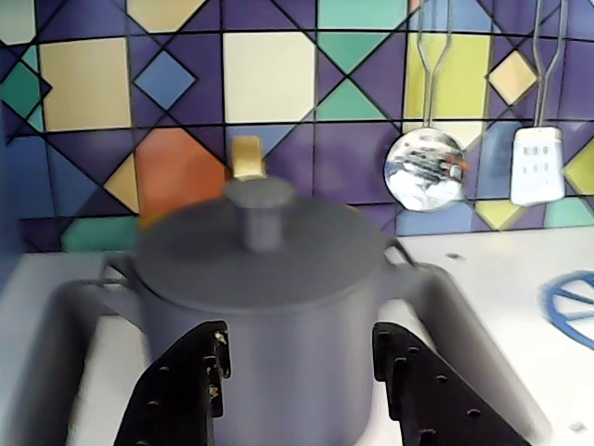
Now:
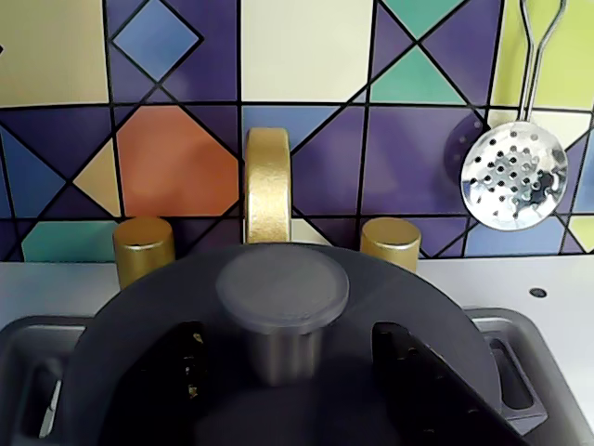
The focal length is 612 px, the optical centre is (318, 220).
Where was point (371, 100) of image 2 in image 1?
[317, 119]
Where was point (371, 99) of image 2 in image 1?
[317, 118]
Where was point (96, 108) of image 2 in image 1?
[121, 130]
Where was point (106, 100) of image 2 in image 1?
[128, 125]
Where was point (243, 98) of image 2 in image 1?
[227, 121]
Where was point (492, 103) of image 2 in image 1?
[404, 117]
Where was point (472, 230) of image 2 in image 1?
[400, 215]
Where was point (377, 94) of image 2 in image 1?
[321, 114]
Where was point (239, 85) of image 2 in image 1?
[224, 111]
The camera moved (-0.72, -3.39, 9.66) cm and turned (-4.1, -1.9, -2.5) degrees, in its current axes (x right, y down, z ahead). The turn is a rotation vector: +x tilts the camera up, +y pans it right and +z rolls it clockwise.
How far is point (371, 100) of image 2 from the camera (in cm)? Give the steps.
Same point in image 1: (317, 119)
Lens distortion: small
With the camera's turn undone = (317, 119) rotated by (4.1, 1.9, 2.5) degrees = (343, 74)
Disparity in x = 343 - 371 = -28 px
Pixels from centre = 343 - 318 = 25 px
Depth = (focal length * move right - pixels from centre * move ahead) / disparity = (612 * (-0.72) - 25 * 9.66) / (-28) = (-440.64 - 241.5) / (-28) = -682.14 / (-28) = 24.4 cm
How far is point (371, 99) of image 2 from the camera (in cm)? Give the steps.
Same point in image 1: (317, 118)
Lens distortion: small
With the camera's turn undone = (317, 118) rotated by (4.1, 1.9, 2.5) degrees = (343, 73)
Disparity in x = 343 - 371 = -28 px
Pixels from centre = 343 - 318 = 25 px
Depth = (focal length * move right - pixels from centre * move ahead) / disparity = (612 * (-0.72) - 25 * 9.66) / (-28) = (-440.64 - 241.5) / (-28) = -682.14 / (-28) = 24.4 cm
